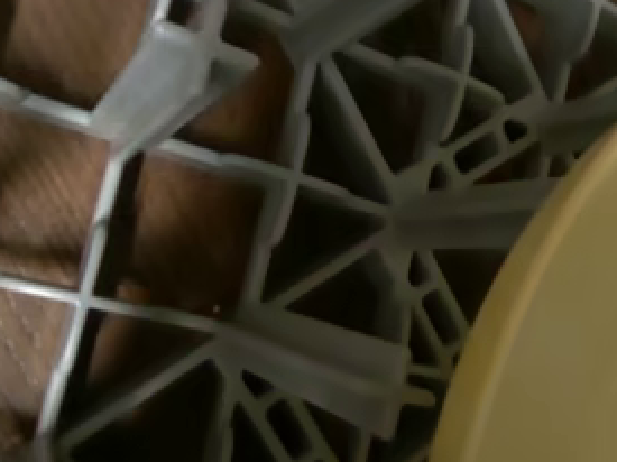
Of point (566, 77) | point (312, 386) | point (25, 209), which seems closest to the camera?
point (312, 386)

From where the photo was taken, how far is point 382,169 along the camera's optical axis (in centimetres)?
18.4

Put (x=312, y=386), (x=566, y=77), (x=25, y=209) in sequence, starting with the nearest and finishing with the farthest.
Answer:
(x=312, y=386) < (x=25, y=209) < (x=566, y=77)

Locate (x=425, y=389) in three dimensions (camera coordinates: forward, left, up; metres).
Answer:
(0.187, -0.031, -0.041)

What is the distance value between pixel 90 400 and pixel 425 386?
0.082m

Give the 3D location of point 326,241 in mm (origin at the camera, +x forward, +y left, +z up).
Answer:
(185, -5, -3)

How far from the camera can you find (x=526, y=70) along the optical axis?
200mm

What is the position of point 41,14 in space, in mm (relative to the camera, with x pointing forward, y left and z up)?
(171, 59, 48)

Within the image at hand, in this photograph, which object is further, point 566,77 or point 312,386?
point 566,77

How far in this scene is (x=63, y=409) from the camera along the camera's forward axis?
0.537ft

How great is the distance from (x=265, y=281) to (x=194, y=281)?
0.056 feet

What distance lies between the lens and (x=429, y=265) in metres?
0.188

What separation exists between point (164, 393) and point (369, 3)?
9.8cm

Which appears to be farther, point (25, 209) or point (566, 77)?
point (566, 77)

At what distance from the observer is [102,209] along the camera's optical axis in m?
0.161

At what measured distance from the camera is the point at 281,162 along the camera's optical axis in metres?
0.177

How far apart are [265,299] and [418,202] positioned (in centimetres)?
4.5

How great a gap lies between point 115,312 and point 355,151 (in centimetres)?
7.0

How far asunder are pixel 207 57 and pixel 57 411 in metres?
0.099

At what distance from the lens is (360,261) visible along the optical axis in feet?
0.608

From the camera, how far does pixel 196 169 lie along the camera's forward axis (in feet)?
0.587

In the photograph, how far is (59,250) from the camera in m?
0.171
